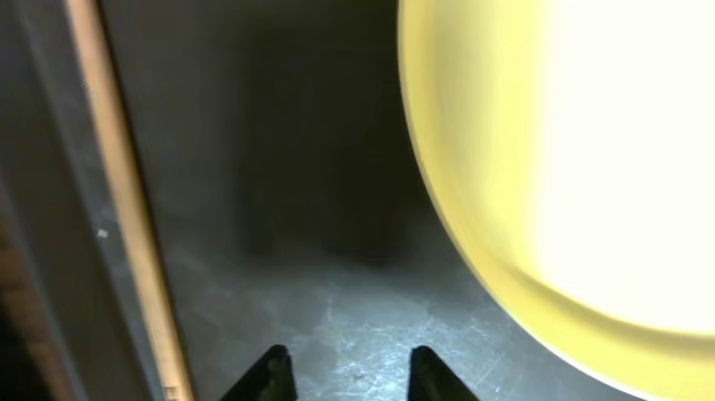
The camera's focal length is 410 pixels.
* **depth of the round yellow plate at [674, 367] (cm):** 11
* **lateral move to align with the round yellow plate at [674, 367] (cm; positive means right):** +9
